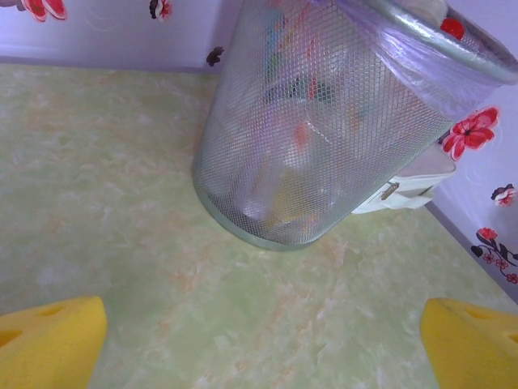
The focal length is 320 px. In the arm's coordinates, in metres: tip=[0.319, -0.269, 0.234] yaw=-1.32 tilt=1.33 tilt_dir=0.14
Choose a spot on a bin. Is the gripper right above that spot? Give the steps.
Bin: pixel (335, 92)
Where the gripper would land: below the picture
Error right in the picture ~ 0.056 m
Error up in the picture ~ 0.175 m
Picture right, in the arm's axes = (cos(yaw), sin(yaw)) = (cos(-1.32), sin(-1.32)) = (0.248, -0.969)
Picture up, in the arm's axes = (-sin(yaw), cos(yaw)) = (0.969, 0.248)
Move = error right * picture right + error up * picture up = 0.056 * (0.248, -0.969) + 0.175 * (0.969, 0.248) = (0.183, -0.011) m
Goal = tip + move = (0.319, -0.269) + (0.183, -0.011) = (0.502, -0.280) m
Distance to move = sqrt(0.183**2 + (-0.011)**2) = 0.183 m
Lined up (within 0.02 m)? 0.183 >= 0.02, so no
